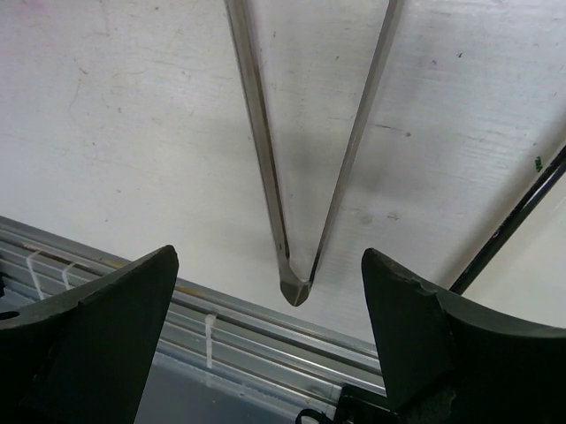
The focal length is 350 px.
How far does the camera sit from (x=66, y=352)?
7.4cm

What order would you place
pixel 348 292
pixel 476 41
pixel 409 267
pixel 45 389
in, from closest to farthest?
pixel 45 389 < pixel 476 41 < pixel 409 267 < pixel 348 292

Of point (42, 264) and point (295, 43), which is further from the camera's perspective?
point (42, 264)

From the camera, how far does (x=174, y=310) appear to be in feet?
1.067

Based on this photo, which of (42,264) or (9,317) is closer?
(9,317)

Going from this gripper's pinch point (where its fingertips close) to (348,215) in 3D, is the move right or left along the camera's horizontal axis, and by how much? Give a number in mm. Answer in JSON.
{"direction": "right", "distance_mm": 46}

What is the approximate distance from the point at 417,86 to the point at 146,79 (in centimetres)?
15.9

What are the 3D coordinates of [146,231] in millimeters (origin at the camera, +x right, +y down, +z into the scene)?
(-111, 12, 281)

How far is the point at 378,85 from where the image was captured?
0.561 feet

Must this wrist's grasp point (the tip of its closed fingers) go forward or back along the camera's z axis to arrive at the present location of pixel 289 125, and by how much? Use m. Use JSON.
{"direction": "forward", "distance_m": 0.047}

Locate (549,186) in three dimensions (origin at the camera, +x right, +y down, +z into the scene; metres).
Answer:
(0.117, -0.013, 0.150)

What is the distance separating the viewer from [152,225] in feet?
0.901

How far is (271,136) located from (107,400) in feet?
0.503

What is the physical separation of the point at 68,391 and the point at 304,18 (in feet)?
0.573

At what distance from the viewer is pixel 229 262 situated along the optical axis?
26.4 centimetres

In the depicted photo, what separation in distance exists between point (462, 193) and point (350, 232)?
0.067 m

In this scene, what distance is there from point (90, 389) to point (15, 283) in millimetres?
421

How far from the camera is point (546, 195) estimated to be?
162 mm

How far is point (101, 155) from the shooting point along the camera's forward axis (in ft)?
0.845

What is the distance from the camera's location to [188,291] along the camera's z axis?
0.999ft

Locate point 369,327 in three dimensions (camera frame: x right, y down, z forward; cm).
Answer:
(6.1, 7.9, 24.7)

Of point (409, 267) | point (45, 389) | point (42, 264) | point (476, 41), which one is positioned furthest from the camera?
point (42, 264)

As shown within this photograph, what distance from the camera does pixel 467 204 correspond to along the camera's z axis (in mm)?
183

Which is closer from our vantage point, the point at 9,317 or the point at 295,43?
the point at 9,317

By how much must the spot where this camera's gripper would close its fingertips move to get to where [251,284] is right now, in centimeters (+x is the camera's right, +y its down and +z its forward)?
(-1.8, 3.6, 11.8)

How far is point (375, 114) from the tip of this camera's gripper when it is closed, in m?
0.093

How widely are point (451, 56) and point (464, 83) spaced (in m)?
0.014
